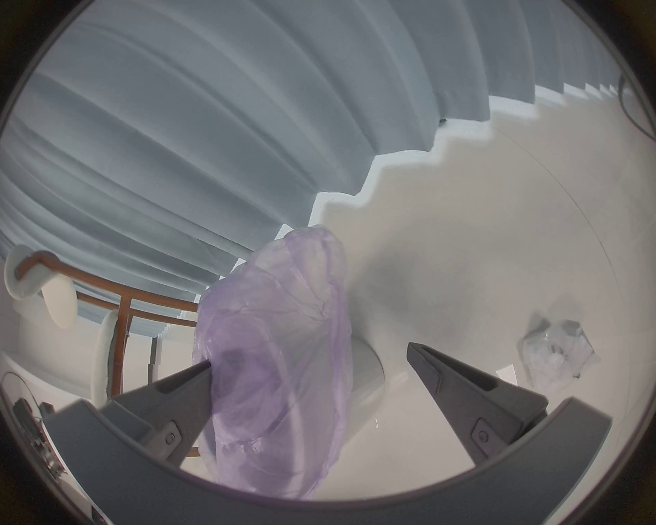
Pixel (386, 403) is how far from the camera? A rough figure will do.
0.25m
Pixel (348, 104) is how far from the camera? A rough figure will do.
0.31m
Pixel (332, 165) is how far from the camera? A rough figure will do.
0.36m
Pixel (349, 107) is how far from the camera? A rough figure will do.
0.31m
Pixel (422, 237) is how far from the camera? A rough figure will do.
0.32m
